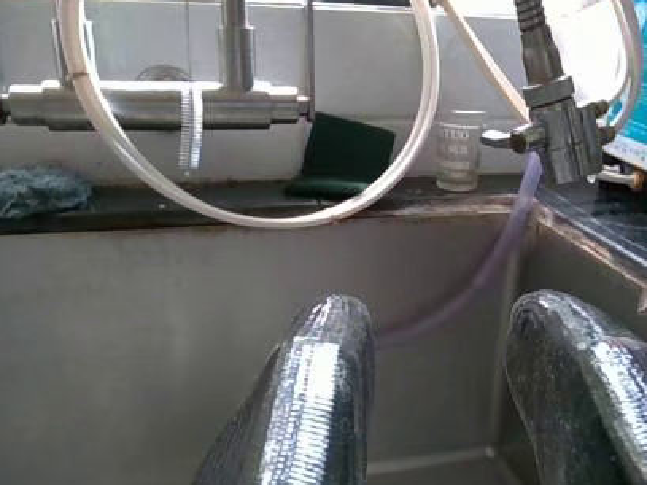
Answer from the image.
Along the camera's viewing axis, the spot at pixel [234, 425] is 7.1 cm out.
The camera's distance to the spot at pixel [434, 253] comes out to 46.6 cm.
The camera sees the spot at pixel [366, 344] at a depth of 8.7 cm.
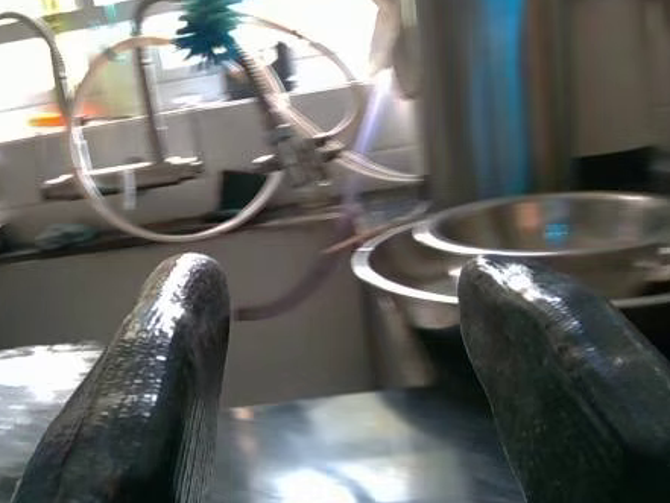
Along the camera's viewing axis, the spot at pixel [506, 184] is 45.8 cm out.
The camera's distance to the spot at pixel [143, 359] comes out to 6.6 cm.
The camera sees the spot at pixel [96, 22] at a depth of 68.9 cm.
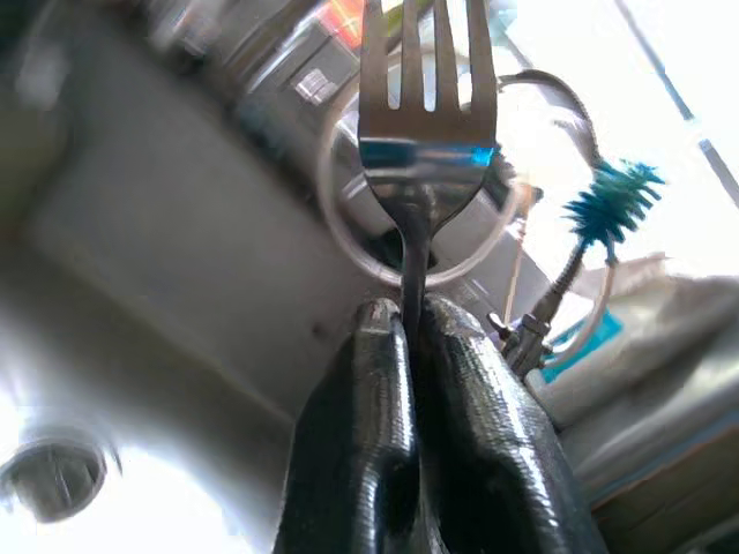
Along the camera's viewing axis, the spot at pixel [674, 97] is 51.7 cm out.
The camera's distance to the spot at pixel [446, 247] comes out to 54.8 cm.
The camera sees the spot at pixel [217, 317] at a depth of 51.5 cm.
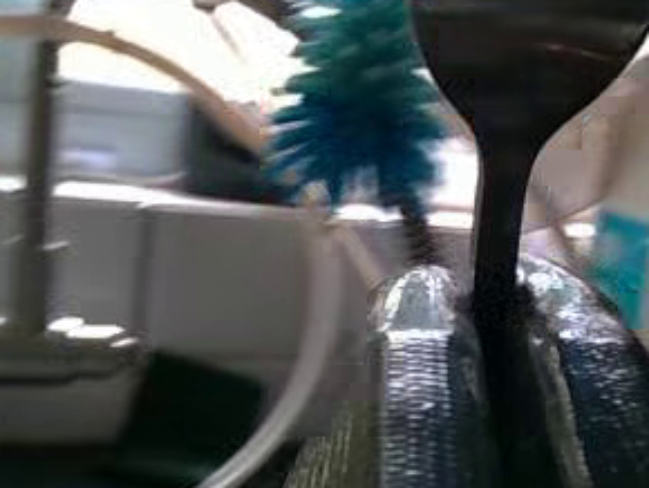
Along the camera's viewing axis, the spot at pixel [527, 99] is 9.4 cm out.
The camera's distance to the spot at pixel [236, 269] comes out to 46.8 cm.
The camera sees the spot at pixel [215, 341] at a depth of 47.2 cm.
